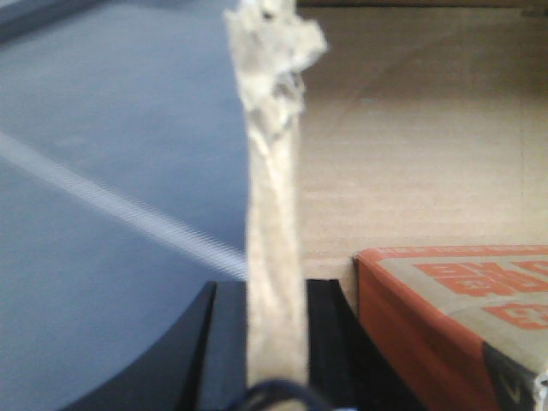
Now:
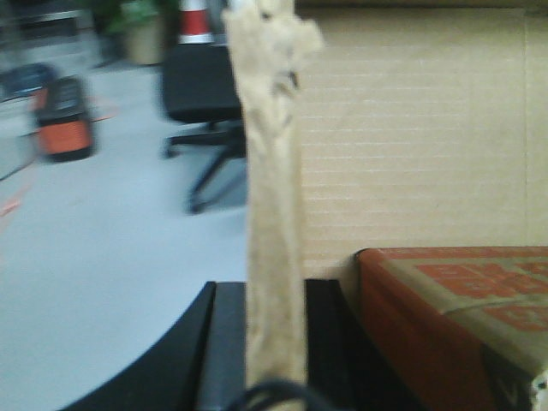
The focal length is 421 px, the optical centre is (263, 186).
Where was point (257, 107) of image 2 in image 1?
moved
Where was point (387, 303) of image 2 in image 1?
[387, 302]
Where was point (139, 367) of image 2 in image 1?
on the gripper
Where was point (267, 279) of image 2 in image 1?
moved
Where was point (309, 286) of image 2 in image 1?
on the gripper
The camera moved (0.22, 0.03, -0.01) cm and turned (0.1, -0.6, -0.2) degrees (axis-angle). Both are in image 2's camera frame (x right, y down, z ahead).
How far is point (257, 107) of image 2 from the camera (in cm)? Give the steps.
Match in image 1: it moved, so can't triangulate
Depth by eye: about 7.8 cm
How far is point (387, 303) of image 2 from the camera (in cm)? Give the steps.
Match in image 1: (387, 302)
Lens distortion: small
Without the rotation = (387, 302) rotated by (-0.1, 0.6, 0.2) degrees = (391, 304)
Shift in x = 391 - 387 = 4 px, too small to triangulate
Depth by eye: about 20.6 cm
